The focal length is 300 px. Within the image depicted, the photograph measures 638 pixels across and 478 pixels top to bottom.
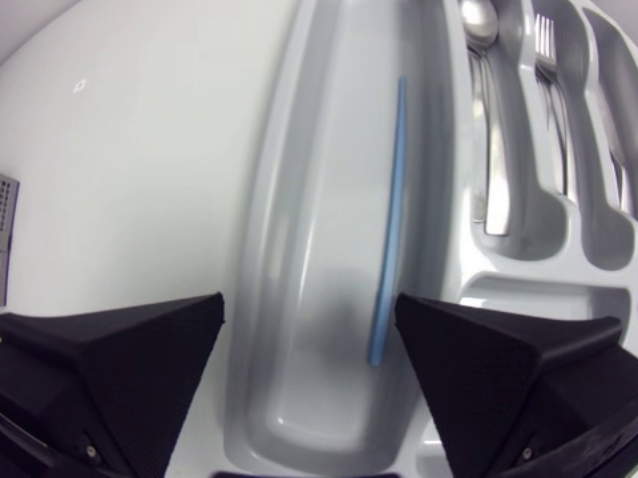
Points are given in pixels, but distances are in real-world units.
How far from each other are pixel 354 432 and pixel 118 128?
0.28 meters

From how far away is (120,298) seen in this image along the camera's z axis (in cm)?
17.3

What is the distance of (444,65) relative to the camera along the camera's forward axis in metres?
0.13

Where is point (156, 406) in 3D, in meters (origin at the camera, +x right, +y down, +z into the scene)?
(-0.040, 0.042, 0.059)

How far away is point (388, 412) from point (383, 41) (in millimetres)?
240

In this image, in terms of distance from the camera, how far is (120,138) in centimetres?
19.5

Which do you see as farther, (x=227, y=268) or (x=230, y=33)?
(x=230, y=33)

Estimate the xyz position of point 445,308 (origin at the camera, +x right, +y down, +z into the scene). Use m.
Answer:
(0.035, 0.020, 0.078)

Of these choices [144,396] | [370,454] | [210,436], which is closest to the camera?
[144,396]

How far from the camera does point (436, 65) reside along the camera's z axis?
145mm

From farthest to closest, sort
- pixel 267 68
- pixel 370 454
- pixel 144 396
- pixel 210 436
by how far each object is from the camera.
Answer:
pixel 267 68 → pixel 210 436 → pixel 370 454 → pixel 144 396

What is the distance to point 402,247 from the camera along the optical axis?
0.16 meters

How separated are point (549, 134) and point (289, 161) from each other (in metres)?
0.18

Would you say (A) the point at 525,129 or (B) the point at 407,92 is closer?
(A) the point at 525,129

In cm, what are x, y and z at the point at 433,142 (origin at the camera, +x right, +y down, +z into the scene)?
(6.2, -5.1, 14.9)

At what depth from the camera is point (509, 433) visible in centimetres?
4.3

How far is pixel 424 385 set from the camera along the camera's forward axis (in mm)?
84

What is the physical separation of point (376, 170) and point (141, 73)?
22.3 cm

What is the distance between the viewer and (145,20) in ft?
0.73

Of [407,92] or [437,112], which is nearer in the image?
[437,112]

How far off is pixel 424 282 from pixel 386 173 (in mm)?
66

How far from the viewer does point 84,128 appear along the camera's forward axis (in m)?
0.20

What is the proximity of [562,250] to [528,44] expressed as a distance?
0.14 metres
